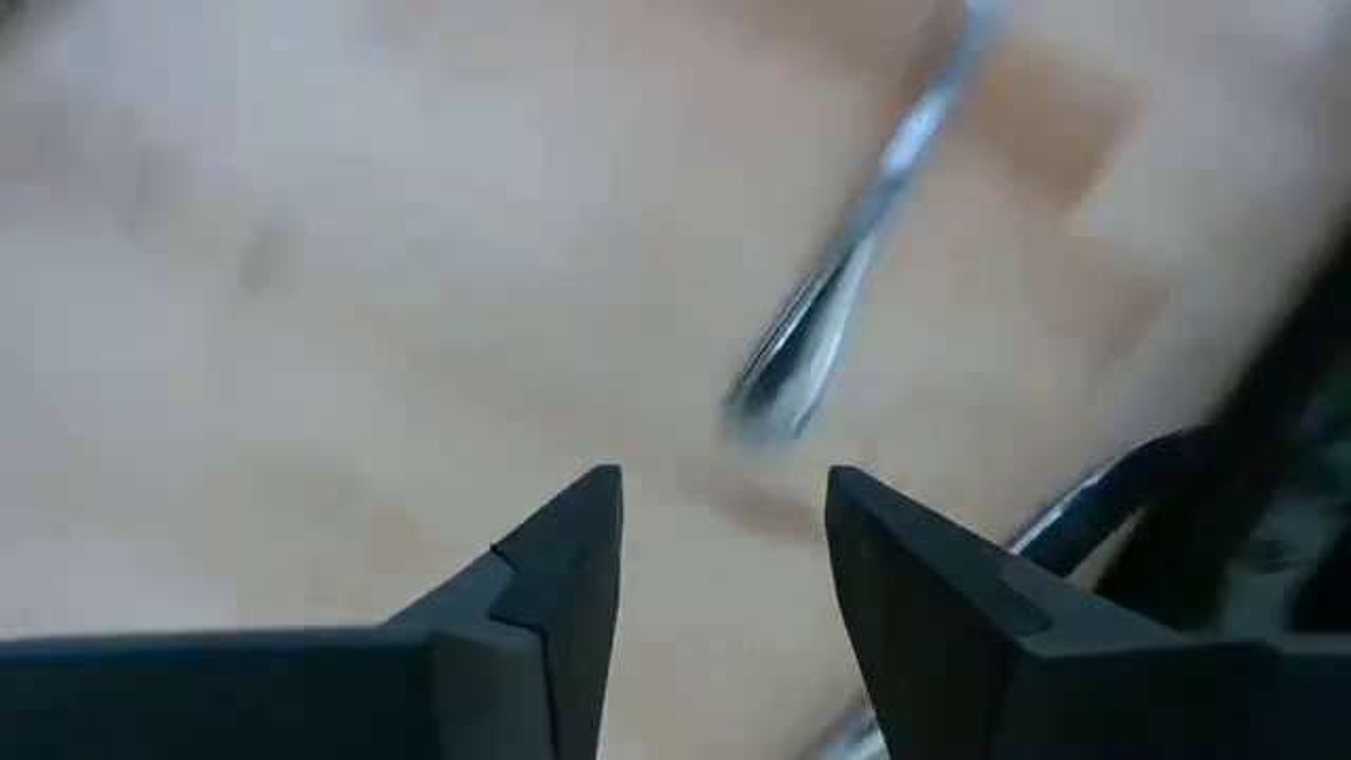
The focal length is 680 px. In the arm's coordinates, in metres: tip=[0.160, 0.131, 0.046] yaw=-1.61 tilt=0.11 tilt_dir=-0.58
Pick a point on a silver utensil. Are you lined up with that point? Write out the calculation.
Silver utensil: pixel (847, 275)
Where the gripper would land: (708, 397)
Offset right in the image ≈ 0.032 m
Offset up in the image ≈ 0.028 m
Image right, in the arm's axes = (cos(yaw), sin(yaw)) = (cos(-1.61), sin(-1.61)) = (-0.039, -0.999)
Image up, in the arm's axes = (-sin(yaw), cos(yaw)) = (0.999, -0.039)
Move = offset right × image right + offset up × image up = 0.032 × (-0.039, -0.999) + 0.028 × (0.999, -0.039) = (0.027, -0.033) m
Goal = tip + move = (0.160, 0.131) + (0.027, -0.033) = (0.187, 0.098) m
Length of the move = √(0.027² + (-0.033)²) = 0.043 m
Lined up (within 0.02 m)? 0.043 ≥ 0.02, so no
